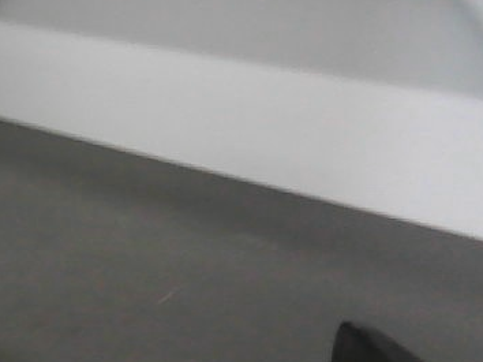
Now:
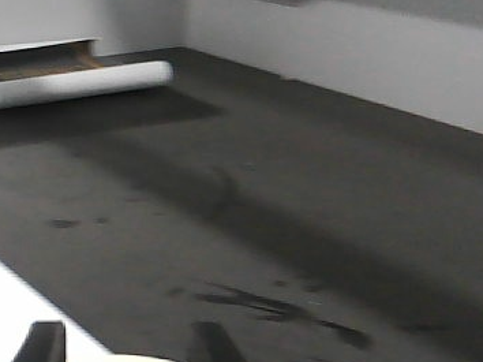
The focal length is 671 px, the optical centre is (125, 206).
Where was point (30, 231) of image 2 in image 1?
out of view
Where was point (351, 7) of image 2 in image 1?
[12, 29]
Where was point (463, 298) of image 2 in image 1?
out of view
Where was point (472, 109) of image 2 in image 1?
[140, 134]
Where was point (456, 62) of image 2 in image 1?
[117, 83]
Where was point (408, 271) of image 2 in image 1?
out of view
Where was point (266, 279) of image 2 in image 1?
out of view
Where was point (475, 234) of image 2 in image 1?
[87, 284]
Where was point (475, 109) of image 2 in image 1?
[143, 134]
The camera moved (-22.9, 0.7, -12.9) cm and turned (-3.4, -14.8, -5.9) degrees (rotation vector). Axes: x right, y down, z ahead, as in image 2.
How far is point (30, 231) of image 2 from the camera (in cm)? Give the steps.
Match in image 1: out of view, so can't triangulate
Estimated depth ~ 57.6 cm
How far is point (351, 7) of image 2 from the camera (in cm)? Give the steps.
Match in image 1: (12, 29)
Lens distortion: small
Without the rotation = (12, 29) rotated by (3.4, 14.8, 5.9) degrees = (207, -15)
Disparity in x = 207 - 351 = -144 px
Pixels from centre = 207 - 125 = 82 px
Depth = (focal length * move right - pixels from centre * move ahead) / disparity = (671 * (-22.9) - 82 * (-12.9)) / (-144) = (-15365.9 - (-1057.8)) / (-144) = -14308.1 / (-144) = 99.4 cm
